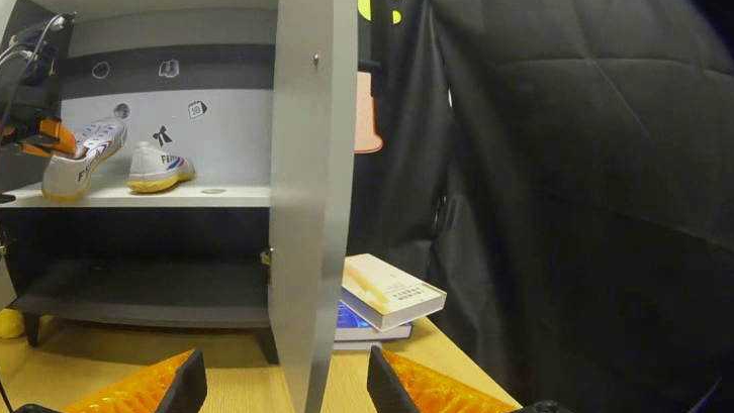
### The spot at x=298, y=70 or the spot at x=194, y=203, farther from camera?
The spot at x=194, y=203

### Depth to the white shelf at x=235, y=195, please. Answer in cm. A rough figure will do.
39 centimetres

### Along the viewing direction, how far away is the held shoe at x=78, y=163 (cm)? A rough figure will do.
28 centimetres

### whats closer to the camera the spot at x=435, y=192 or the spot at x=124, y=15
The spot at x=124, y=15

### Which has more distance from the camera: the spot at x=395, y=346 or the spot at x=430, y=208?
The spot at x=430, y=208

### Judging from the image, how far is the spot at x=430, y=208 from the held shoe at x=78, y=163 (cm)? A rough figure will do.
101 centimetres

